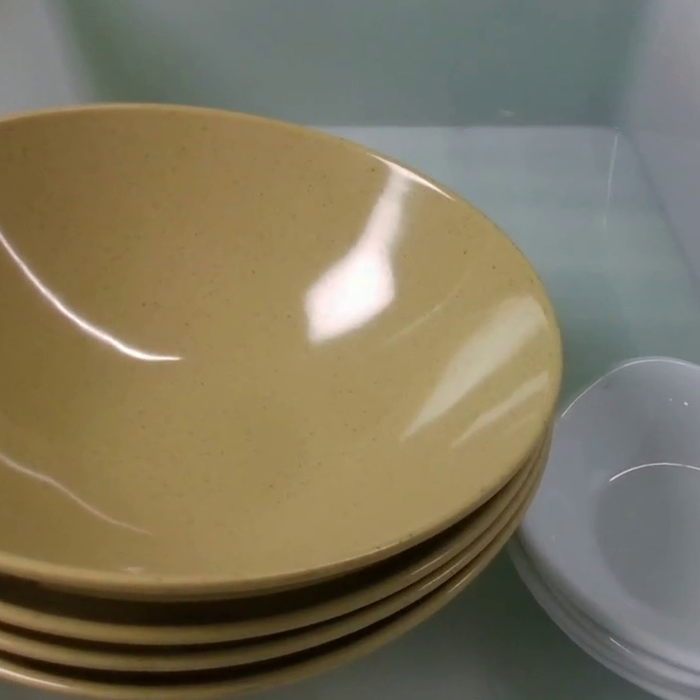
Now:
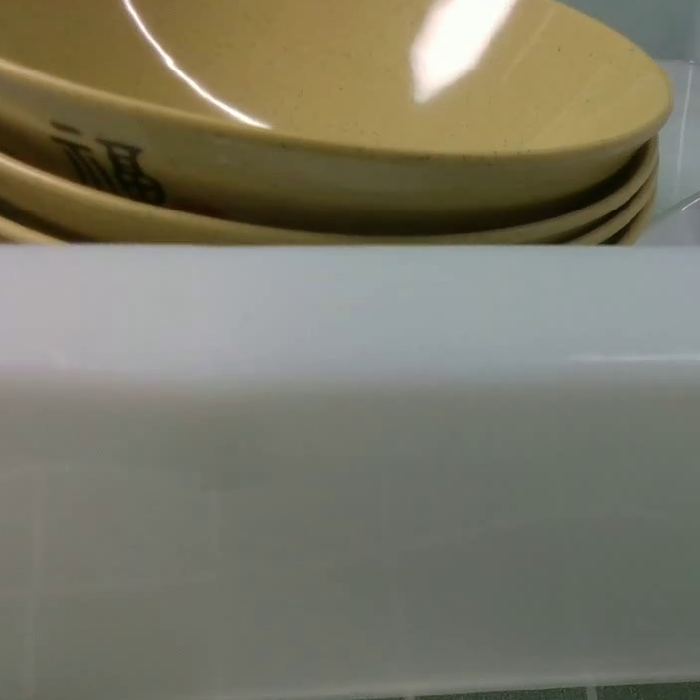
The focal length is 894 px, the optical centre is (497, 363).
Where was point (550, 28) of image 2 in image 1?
[456, 237]
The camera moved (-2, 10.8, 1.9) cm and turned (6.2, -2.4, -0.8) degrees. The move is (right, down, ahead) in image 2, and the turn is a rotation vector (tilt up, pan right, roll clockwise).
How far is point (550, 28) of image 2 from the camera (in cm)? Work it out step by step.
In image 1: (456, 237)
Lens distortion: small
Corrected for the turn = (456, 237) rotated by (-6.2, 2.4, 0.8) degrees = (495, 334)
Parallax in y = 334 - 28 = 306 px
Pixels from centre = 334 - 363 = -29 px
Depth = (focal length × move down - pixels from centre × move ahead) / parallax = (894 × 10.8 - (-29) × 1.9) / 306 = (9655.2 - (-55.1)) / 306 = 9710.3 / 306 = 31.7 cm
